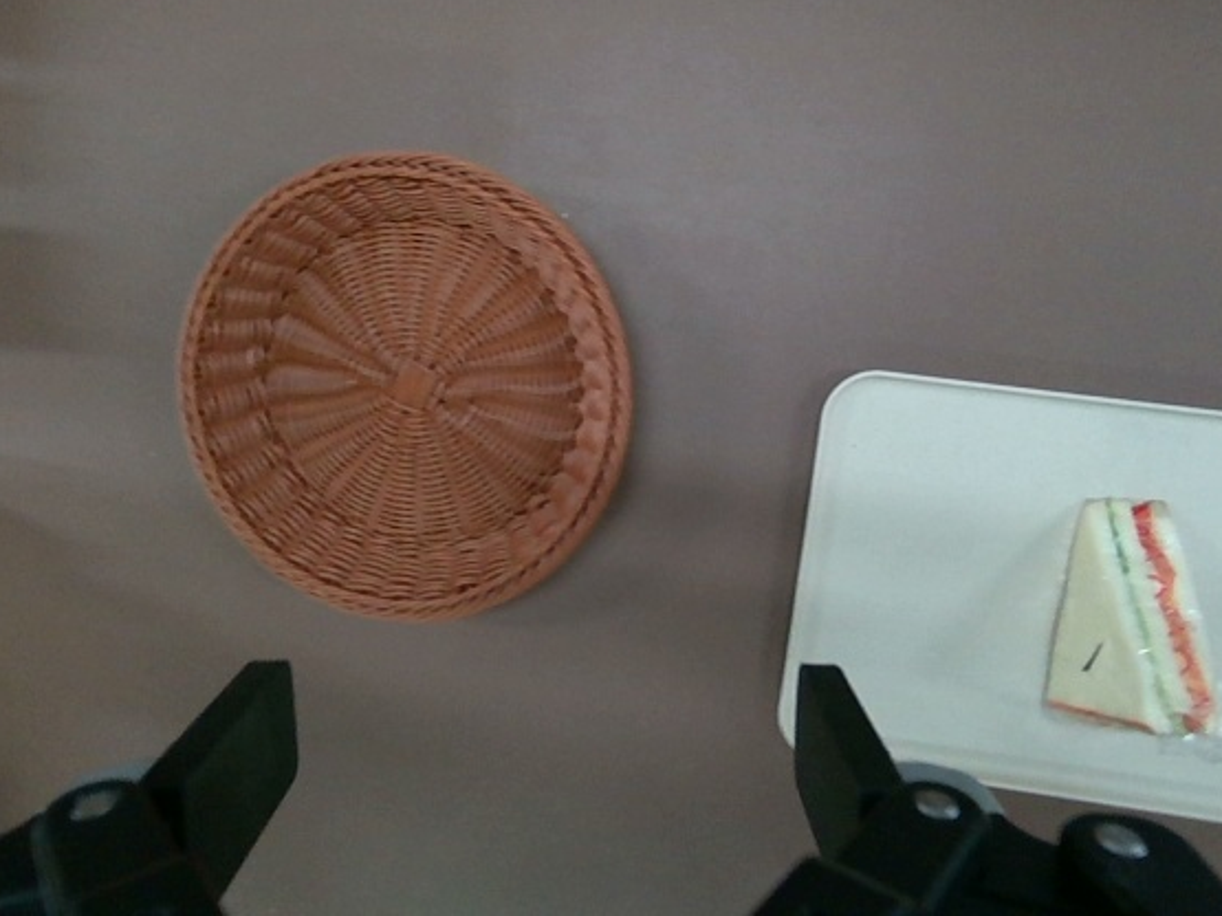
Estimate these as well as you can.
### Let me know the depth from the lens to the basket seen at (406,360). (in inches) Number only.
22.4

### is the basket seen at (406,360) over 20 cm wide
yes

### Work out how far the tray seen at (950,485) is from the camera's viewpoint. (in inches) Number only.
21.7

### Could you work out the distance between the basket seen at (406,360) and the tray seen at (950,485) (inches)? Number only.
14.4

